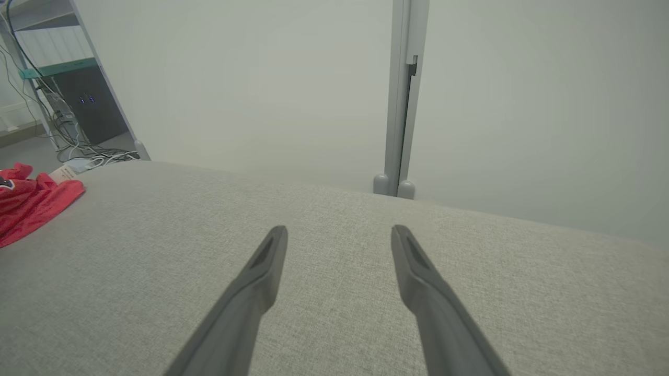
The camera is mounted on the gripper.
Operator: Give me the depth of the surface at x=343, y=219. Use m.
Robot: roughly 0.301 meters
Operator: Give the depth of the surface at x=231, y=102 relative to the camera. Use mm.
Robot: roughly 714 millimeters
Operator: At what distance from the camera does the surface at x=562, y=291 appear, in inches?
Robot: roughly 8.1 inches
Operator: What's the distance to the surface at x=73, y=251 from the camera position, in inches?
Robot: roughly 10.7 inches
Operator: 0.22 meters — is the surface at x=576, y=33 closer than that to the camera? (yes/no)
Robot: no
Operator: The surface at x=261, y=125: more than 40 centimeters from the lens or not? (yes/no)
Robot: yes
